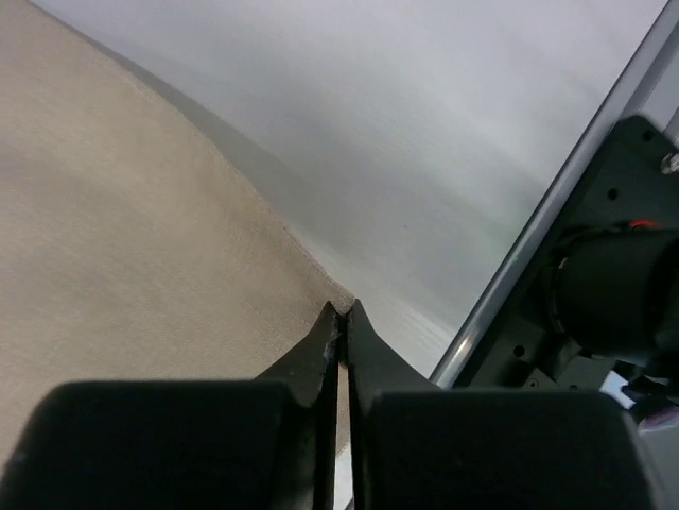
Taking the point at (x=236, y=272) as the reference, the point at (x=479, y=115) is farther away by 31mm.
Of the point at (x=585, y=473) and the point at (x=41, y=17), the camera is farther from the point at (x=41, y=17).
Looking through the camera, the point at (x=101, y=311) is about 176mm away.
